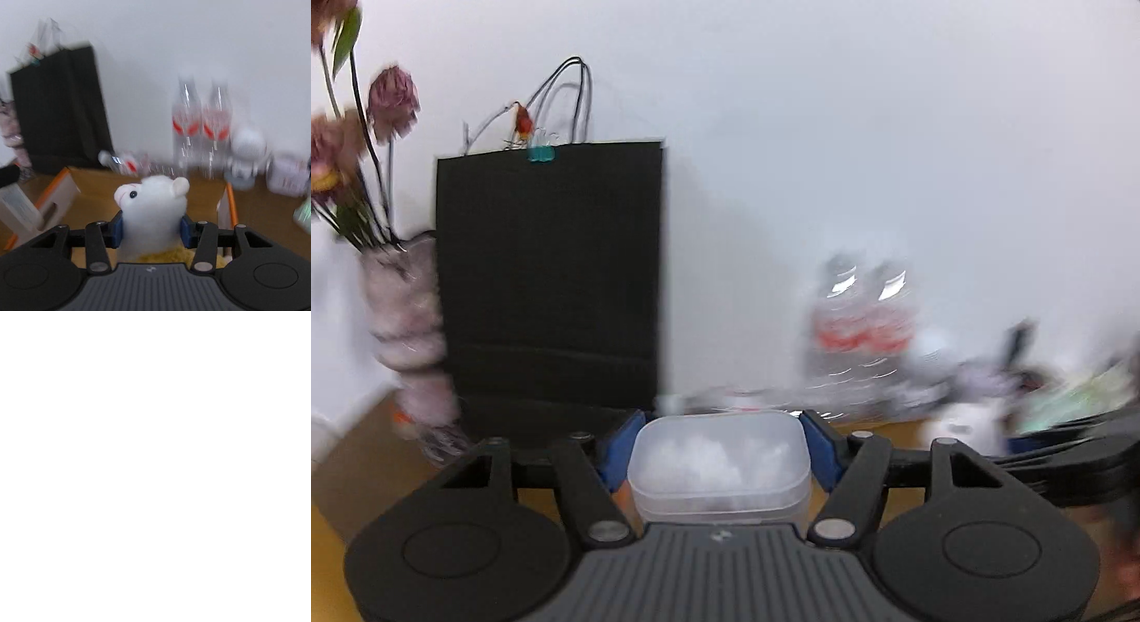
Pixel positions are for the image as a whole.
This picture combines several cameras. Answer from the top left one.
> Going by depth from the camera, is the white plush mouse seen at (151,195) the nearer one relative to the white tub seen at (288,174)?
yes
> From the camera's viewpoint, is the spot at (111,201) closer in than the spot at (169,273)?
no
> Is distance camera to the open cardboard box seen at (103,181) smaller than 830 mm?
yes
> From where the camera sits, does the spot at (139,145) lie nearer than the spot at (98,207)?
no
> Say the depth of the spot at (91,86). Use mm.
381 mm
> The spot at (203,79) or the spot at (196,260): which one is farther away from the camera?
the spot at (203,79)
